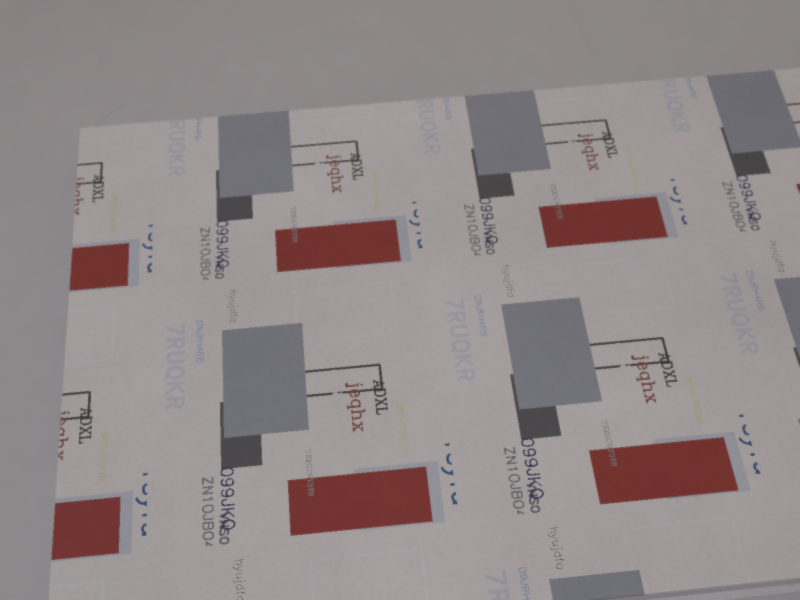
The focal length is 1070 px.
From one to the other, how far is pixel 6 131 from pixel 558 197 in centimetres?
13.4

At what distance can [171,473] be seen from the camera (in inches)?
7.94

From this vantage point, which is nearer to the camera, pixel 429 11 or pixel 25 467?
pixel 25 467

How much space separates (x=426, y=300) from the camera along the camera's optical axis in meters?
0.221

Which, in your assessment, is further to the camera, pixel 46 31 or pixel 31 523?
pixel 46 31

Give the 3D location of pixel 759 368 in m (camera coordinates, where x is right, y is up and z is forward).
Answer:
(0.071, -0.014, 0.212)

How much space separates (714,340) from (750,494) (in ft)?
0.107

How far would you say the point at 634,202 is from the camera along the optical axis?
0.233 m

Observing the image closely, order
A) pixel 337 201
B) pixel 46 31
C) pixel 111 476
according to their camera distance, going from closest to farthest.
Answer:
pixel 111 476
pixel 337 201
pixel 46 31

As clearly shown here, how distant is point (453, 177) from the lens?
0.777 ft

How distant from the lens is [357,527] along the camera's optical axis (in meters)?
0.196

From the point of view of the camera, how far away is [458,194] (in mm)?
234

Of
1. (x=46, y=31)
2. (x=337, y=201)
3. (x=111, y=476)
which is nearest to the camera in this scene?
(x=111, y=476)

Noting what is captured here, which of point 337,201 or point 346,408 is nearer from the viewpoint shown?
point 346,408

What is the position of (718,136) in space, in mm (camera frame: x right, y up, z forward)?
(72, 37, 242)

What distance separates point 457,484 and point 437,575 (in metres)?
0.018

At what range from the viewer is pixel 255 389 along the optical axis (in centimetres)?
21.0

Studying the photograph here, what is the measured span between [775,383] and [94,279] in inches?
5.51

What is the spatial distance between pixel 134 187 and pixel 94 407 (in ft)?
0.175

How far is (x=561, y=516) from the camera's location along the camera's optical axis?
0.197m

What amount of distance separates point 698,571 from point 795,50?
0.145m

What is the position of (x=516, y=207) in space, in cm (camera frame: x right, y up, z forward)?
(2.5, 2.0, 23.3)

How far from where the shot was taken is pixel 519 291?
22.2 centimetres
